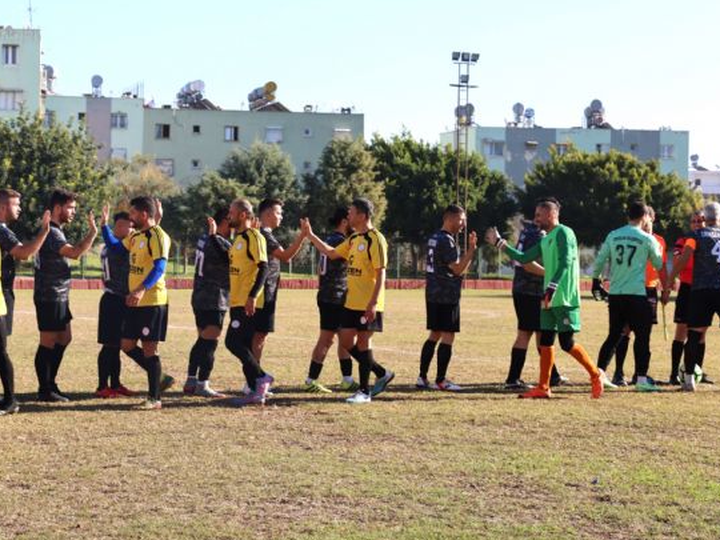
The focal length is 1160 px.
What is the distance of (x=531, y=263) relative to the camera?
12.8 m

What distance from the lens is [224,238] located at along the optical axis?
1224 cm

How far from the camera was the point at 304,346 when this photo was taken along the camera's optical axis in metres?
18.5

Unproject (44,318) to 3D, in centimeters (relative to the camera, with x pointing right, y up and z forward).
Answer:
(-317, -48, 1166)

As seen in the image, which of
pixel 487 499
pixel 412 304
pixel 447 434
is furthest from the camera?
pixel 412 304

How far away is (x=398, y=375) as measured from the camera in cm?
1447

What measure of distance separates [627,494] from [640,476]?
23.4 inches

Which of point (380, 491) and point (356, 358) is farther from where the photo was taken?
point (356, 358)

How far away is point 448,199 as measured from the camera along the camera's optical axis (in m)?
72.8

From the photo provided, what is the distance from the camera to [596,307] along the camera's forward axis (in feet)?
116

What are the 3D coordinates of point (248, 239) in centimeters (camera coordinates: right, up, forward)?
(-109, 30, 1136)

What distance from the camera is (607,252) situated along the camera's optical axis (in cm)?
1312

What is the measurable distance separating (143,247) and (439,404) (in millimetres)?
3307

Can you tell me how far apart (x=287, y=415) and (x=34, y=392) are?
319 cm

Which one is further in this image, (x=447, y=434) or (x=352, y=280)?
(x=352, y=280)

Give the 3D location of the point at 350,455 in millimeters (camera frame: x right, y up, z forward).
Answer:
(-76, -1398, 8792)

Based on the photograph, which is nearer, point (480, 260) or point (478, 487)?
point (478, 487)

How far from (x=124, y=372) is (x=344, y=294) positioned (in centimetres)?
321

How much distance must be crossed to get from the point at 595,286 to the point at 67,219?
5.88 meters

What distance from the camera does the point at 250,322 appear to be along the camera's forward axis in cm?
1148

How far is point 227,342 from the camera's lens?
11.3 meters

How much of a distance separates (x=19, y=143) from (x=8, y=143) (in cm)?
54

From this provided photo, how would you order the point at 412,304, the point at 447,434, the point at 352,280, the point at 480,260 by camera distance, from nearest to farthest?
the point at 447,434, the point at 352,280, the point at 412,304, the point at 480,260
